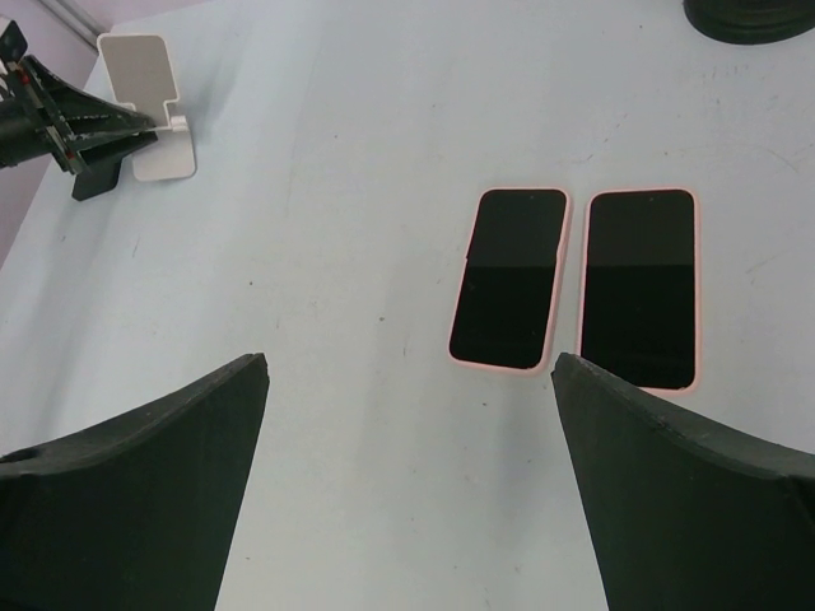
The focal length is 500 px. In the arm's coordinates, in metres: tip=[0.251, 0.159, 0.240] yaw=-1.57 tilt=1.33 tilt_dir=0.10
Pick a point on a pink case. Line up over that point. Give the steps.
Pink case: at (539, 368)
Where the gripper would land: (539, 458)
Gap right in the picture ≈ 0.008 m
Gap up in the picture ≈ 0.060 m
Picture right, in the arm's axes = (cos(yaw), sin(yaw)) = (cos(-1.57), sin(-1.57)) = (0.001, -1.000)
Picture up, in the arm's axes = (-sin(yaw), cos(yaw)) = (1.000, 0.001)
Move = gap right × picture right + gap up × picture up = 0.008 × (0.001, -1.000) + 0.060 × (1.000, 0.001) = (0.060, -0.008) m
Goal = tip + move = (0.251, 0.159) + (0.060, -0.008) = (0.311, 0.151) m
Distance to move = √(0.060² + (-0.008)²) = 0.061 m
Already lined up (within 0.02 m)? 0.061 ≥ 0.02, so no
